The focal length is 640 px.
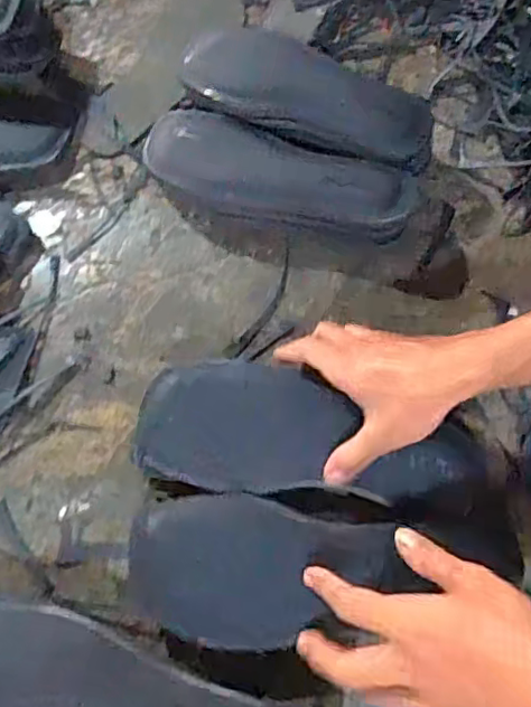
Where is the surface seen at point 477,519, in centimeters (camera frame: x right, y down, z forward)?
(15.6, 11.4, 49.7)

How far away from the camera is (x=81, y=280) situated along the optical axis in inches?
23.18

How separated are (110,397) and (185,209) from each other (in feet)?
0.621

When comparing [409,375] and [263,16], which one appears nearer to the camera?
[409,375]

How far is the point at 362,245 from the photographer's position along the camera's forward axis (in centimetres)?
57.5

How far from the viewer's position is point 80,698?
17.13 inches

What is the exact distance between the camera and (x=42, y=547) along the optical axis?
1.725 ft

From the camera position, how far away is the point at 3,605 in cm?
47.6

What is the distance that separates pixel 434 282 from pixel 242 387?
19.7cm

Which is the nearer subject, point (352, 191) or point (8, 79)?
point (352, 191)

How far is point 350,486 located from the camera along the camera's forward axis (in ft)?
1.623

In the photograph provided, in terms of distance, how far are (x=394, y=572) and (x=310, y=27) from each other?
54.2 cm

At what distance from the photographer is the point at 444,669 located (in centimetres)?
38.3

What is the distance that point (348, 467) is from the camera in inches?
18.64

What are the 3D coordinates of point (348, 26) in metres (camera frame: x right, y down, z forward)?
(0.093, -0.366, 0.653)

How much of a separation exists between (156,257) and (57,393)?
5.69 inches

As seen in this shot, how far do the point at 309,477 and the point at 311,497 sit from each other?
0.046 feet

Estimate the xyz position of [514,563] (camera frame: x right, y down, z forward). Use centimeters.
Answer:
(18.2, 14.5, 49.9)

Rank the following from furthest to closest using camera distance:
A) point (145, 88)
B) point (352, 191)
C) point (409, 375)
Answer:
point (145, 88), point (352, 191), point (409, 375)

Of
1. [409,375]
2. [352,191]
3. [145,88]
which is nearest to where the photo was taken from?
[409,375]

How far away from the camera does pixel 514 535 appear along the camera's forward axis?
1.636 ft

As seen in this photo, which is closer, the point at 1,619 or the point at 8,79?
the point at 1,619

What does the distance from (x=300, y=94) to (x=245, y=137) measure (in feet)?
0.211
